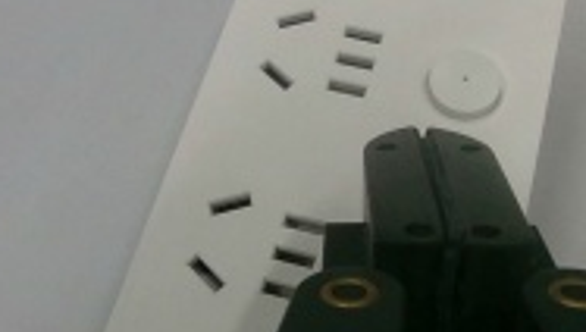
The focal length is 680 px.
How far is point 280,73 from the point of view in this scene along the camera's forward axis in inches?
5.49

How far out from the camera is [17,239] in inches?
6.50

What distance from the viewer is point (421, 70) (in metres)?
0.136

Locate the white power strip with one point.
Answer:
(368, 139)

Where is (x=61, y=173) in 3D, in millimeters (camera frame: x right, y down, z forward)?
(-55, 2, 171)

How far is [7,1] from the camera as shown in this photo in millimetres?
196

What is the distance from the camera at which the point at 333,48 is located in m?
0.141

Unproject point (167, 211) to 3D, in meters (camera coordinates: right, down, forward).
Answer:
(-0.023, 0.009, 0.130)

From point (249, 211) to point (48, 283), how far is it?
5.9 cm

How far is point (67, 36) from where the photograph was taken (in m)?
0.188

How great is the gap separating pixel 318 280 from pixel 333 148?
5.7 centimetres

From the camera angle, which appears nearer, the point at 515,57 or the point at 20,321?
the point at 515,57

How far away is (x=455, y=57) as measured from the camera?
0.442 ft

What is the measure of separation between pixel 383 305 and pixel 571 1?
135mm

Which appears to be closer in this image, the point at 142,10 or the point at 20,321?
the point at 20,321

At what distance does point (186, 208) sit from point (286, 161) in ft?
0.068

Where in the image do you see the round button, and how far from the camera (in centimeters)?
(465, 86), 13.2 centimeters

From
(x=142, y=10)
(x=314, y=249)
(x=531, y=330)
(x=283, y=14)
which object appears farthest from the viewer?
(x=142, y=10)

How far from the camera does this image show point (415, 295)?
8.1 centimetres
